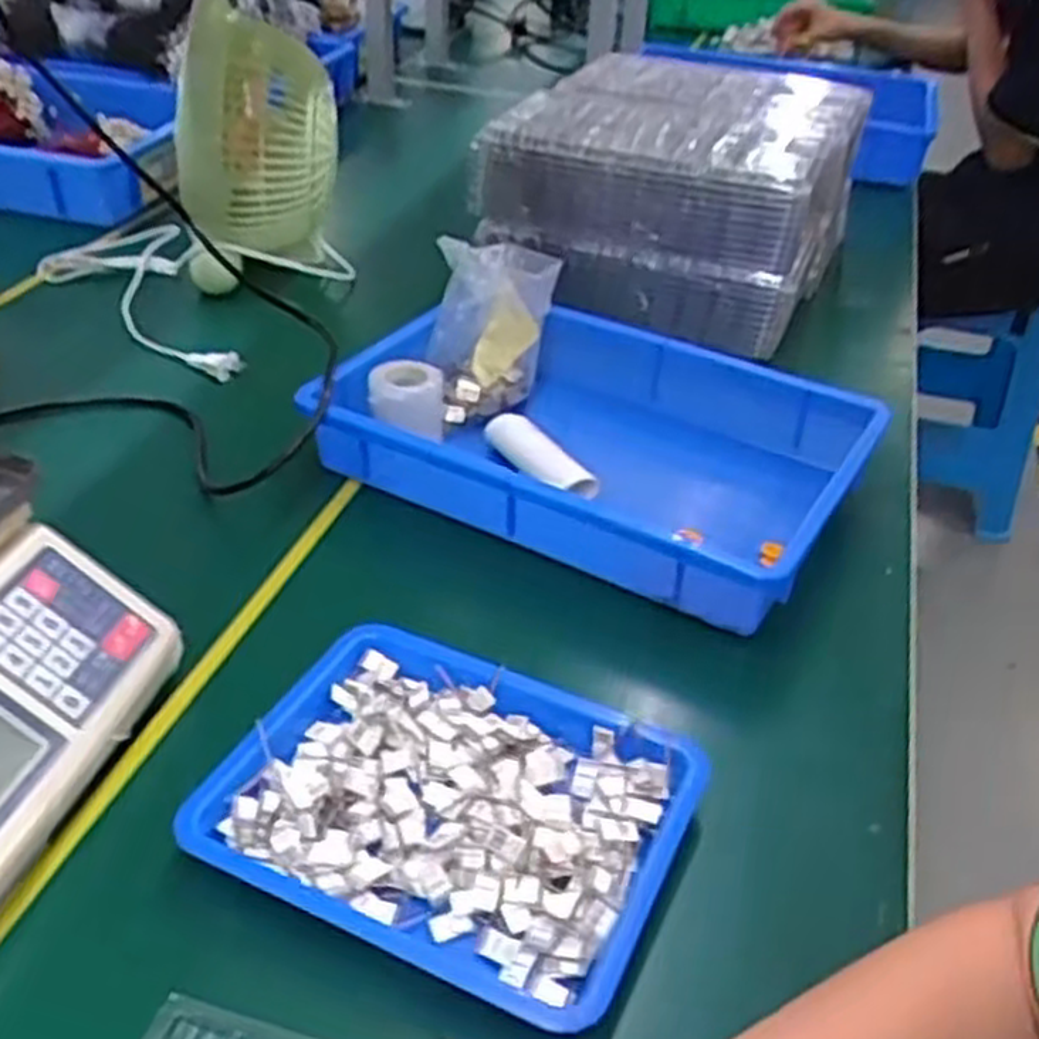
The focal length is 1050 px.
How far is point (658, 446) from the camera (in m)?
0.73
